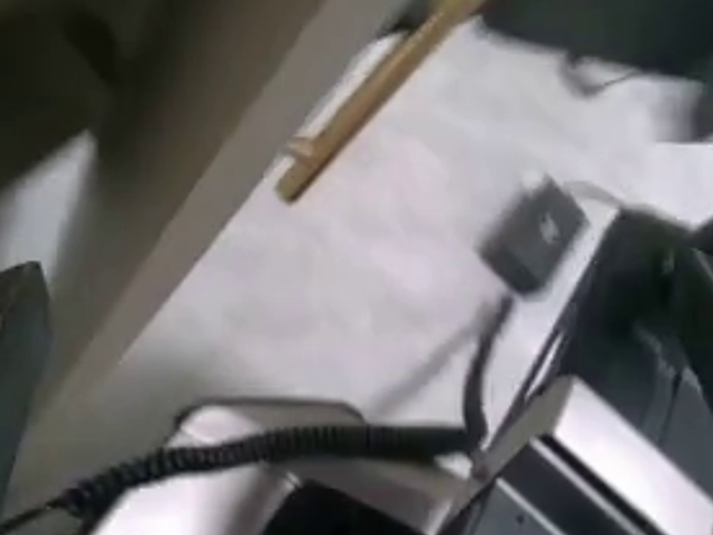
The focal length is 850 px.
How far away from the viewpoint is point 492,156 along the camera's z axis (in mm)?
1365

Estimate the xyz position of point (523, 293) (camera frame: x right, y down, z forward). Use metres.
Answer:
(0.244, 0.040, 1.271)

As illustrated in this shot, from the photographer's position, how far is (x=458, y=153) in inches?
51.67

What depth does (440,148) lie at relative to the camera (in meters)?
1.287

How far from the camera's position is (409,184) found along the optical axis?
3.957ft

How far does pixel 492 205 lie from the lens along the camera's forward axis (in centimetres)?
132.3

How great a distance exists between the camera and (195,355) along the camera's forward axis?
88.4cm

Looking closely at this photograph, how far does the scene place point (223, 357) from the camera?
90.5cm

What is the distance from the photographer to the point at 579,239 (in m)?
1.391

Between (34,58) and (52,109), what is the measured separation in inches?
2.01

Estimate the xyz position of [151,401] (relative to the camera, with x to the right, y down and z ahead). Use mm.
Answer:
(-212, 137, 841)

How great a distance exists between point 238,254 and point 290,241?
81mm

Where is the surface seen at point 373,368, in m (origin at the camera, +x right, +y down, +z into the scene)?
(0.018, 0.125, 1.041)

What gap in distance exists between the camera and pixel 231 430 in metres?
0.632
